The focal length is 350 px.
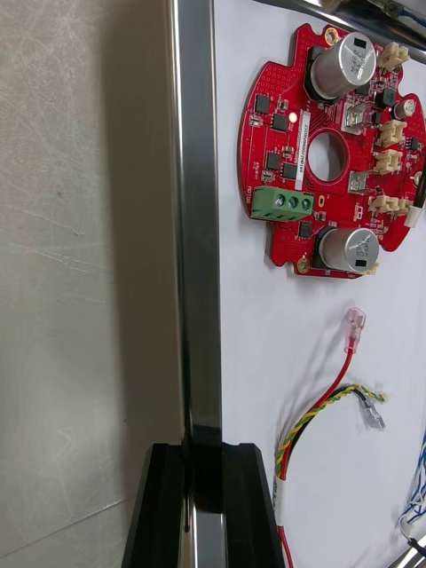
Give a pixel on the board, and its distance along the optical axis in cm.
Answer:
[332, 150], 15.0 cm

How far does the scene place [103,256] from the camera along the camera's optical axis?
0.363ft

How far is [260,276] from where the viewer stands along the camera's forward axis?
15.0 centimetres

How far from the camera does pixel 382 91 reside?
0.15 metres

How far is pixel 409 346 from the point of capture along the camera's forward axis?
20.6 cm

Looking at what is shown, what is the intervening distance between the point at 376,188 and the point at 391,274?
2.05 inches

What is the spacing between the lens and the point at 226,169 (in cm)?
13.3

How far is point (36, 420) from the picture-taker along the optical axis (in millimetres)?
108

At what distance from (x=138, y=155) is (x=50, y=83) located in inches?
1.20

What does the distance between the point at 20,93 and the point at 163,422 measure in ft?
0.38

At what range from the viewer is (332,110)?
0.464 feet

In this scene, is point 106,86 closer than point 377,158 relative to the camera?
Yes

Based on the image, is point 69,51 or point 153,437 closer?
point 69,51

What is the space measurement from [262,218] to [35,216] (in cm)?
8.2

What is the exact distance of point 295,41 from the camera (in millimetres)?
136

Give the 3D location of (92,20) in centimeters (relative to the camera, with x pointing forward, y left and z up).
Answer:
(9.9, 3.2, 7.5)

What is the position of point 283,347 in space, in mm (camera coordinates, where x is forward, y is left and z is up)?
(163, -36, -30)

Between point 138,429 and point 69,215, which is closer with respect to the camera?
point 69,215
